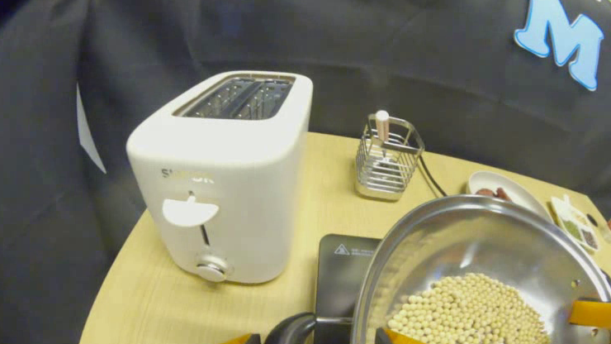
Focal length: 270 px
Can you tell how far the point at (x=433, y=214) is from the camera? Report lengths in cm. 19.4 cm
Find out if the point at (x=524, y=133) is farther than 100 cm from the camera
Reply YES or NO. NO
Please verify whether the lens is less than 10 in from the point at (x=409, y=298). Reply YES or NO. YES
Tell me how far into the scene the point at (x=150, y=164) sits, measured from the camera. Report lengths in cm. 16.6 cm
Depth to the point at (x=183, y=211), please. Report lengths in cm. 17.3 cm
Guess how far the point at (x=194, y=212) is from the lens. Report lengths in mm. 174 mm
